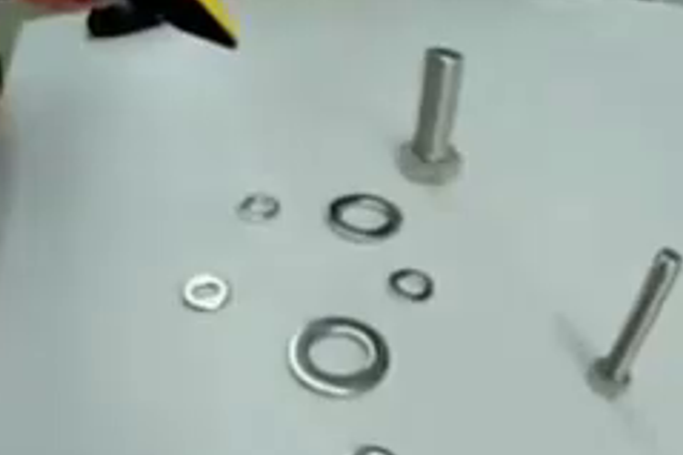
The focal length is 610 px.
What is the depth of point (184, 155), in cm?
32.0
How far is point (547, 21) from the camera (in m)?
0.572
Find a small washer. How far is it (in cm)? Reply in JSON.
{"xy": [361, 216], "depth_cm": 28.0}
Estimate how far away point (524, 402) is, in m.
0.199
